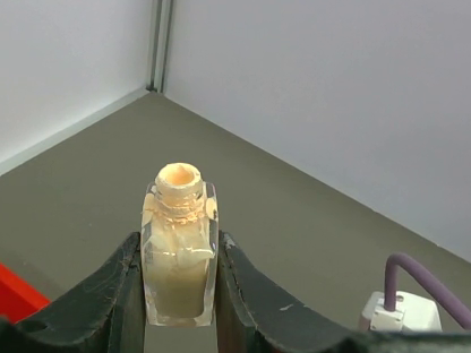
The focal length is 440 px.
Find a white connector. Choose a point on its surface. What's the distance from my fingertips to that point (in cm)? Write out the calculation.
Where the fingertips would meet: at (180, 243), depth ≈ 14.9 cm
White connector: at (414, 315), depth ≈ 30.3 cm
Ahead = object depth - fingertip depth = 30.3 - 14.9 = 15.4 cm
Right of the fingertips ≈ 16.3 cm
Down from the fingertips ≈ 7.0 cm
Total distance = √(ahead² + right² + down²) = √(15.4² + 16.3² + 7.0²) = 23.5 cm
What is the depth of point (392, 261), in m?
0.256
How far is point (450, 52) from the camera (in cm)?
53.4
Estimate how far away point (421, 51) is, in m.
0.553
